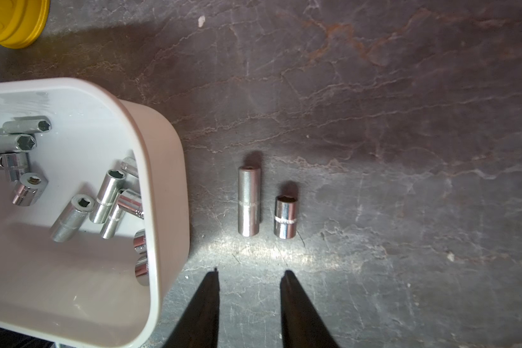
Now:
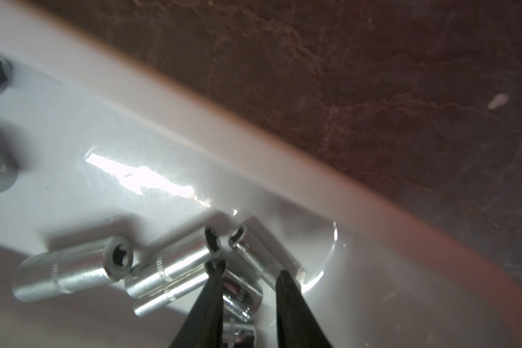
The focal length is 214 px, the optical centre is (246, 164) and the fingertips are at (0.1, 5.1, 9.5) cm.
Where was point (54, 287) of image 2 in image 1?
[66, 228]
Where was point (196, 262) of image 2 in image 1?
[112, 188]
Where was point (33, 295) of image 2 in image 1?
[61, 237]
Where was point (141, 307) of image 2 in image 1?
[105, 232]
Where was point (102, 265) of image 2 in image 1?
[76, 208]
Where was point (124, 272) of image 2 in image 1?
[87, 210]
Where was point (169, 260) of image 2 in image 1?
[102, 194]
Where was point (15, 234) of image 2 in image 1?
[49, 217]
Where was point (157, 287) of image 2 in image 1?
[105, 212]
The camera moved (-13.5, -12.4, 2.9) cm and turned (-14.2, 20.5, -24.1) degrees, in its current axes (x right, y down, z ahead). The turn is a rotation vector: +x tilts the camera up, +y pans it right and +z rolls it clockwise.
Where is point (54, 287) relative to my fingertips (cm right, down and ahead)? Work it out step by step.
Same point in image 1: (66, 228)
Lens distortion: small
With the camera's turn undone = (66, 228) rotated by (14.2, -20.5, 24.1) degrees = (-139, 49)
Parallax in y = 49 - 287 = -238 px
Pixels from centre = 49 - 164 = -115 px
Depth = (focal length · move down - pixels from centre · move ahead) / parallax = (214 · (-12.4) - (-115) · 2.9) / (-238) = (-2653.6 - (-333.5)) / (-238) = -2320.1 / (-238) = 9.7 cm
Right of the camera ≈ -8.8 cm
Down from the camera ≈ 5.2 cm
From the fingertips = (right, down, depth) - fingertips = (-8.8, 5.2, 9.7) - (0.1, 5.1, 9.5) = (-8.9, 0.1, 0.2) cm
If I closed now, would that point be between the fingertips? no
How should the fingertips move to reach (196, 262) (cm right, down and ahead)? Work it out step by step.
Same point in image 1: (112, 188)
Lens distortion: small
With the camera's turn undone = (112, 188) rotated by (14.2, -20.5, 24.1) degrees = (-26, 30)
Parallax in y = 30 - 262 = -232 px
Pixels from centre = 30 - 164 = -134 px
Depth = (focal length · move down - pixels from centre · move ahead) / parallax = (214 · (-12.4) - (-134) · 2.9) / (-232) = (-2653.6 - (-388.6)) / (-232) = -2265 / (-232) = 9.8 cm
Right of the camera ≈ -2.3 cm
Down from the camera ≈ 4.2 cm
From the fingertips = (right, down, depth) - fingertips = (-2.3, 4.2, 9.8) - (0.1, 5.1, 9.5) = (-2.4, -0.9, 0.3) cm
If I closed now, would that point be between the fingertips? maybe
